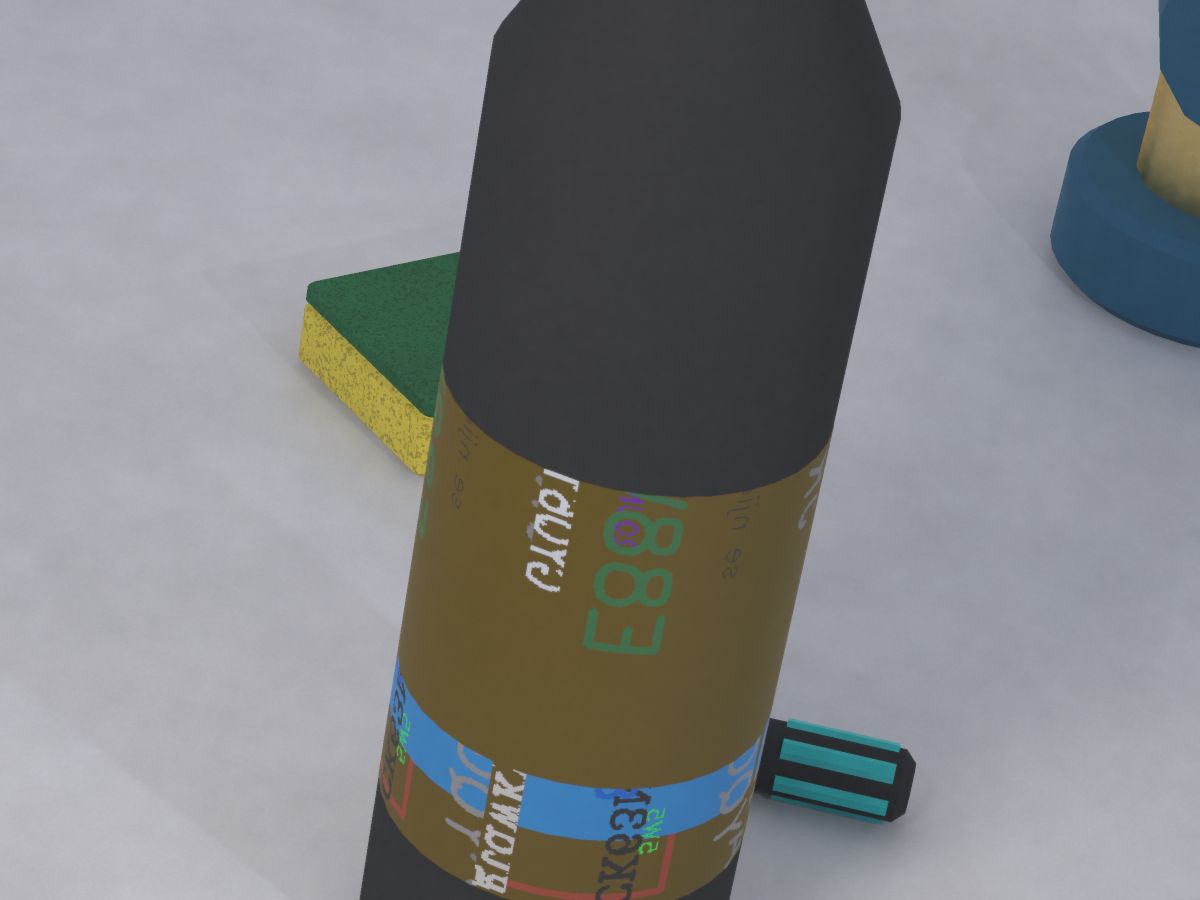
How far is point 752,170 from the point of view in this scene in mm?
803

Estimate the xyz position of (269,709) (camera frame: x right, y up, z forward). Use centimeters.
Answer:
(-8.5, -6.7, 101.7)

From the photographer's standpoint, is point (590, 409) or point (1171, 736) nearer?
point (590, 409)

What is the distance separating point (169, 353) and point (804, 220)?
37.8 centimetres

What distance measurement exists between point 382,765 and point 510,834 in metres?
0.048

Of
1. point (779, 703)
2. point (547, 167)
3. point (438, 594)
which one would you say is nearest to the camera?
point (547, 167)

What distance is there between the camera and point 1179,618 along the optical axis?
1.117 metres

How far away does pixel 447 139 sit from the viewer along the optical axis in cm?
128.8

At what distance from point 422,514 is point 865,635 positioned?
9.02 inches

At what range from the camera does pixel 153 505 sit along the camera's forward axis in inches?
42.77

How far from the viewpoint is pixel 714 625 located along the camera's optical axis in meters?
0.868

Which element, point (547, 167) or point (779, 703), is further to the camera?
point (779, 703)

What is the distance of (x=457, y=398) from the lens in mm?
861

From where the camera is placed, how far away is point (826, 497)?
1.142 m

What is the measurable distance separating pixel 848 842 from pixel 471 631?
17.1cm

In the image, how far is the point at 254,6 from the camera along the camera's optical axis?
1.346m

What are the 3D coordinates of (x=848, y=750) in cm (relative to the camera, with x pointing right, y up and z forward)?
(6.3, -7.6, 100.7)

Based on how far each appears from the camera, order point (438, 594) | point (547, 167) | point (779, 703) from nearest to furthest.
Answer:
point (547, 167)
point (438, 594)
point (779, 703)

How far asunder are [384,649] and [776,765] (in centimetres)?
11.3

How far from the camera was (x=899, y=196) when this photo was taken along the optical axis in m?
1.303

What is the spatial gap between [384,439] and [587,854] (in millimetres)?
256

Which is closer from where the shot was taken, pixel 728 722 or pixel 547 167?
pixel 547 167

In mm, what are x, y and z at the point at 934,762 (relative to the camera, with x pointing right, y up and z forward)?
(88, -82, 1042)
